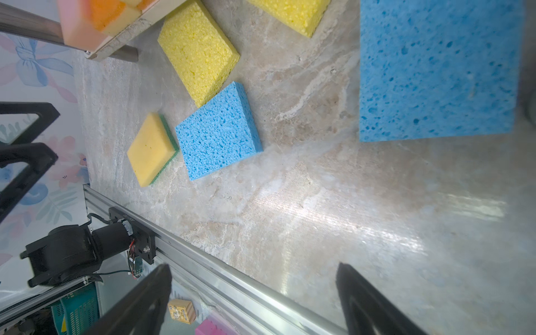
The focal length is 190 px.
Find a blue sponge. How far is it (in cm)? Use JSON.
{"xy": [216, 134], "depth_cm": 23.4}
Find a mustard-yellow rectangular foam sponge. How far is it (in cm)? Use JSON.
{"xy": [203, 56], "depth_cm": 22.4}
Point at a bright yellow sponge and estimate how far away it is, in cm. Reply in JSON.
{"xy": [153, 148], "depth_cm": 30.4}
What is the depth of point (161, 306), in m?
0.086
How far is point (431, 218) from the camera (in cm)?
14.3
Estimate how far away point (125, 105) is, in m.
0.376
